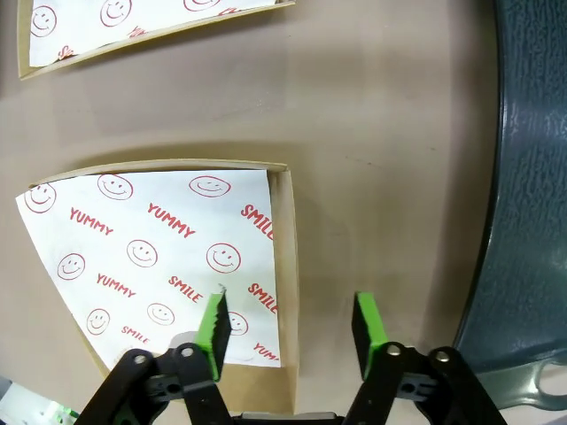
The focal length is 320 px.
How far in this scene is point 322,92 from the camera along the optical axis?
128mm

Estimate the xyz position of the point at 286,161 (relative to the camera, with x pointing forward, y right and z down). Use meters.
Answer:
(0.141, 0.001, -0.026)

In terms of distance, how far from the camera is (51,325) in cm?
21.0

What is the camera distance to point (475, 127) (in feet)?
0.411

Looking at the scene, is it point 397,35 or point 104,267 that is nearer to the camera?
point 397,35

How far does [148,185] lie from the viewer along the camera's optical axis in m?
0.134

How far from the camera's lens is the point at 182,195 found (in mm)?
140

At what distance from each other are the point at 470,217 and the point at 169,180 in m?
0.144

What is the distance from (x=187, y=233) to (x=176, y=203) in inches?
0.71

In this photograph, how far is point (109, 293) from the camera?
0.549ft

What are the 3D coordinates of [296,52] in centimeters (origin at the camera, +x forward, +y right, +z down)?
(12.3, 0.5, -7.1)

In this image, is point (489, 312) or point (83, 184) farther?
point (489, 312)

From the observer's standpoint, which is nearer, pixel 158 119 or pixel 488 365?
pixel 158 119

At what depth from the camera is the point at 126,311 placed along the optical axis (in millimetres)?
177

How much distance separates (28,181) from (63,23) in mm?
105

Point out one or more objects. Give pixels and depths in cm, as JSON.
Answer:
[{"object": "empty box", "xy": [159, 257], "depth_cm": 16.1}]

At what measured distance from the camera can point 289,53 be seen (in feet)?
0.404

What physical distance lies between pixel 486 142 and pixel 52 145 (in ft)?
0.758
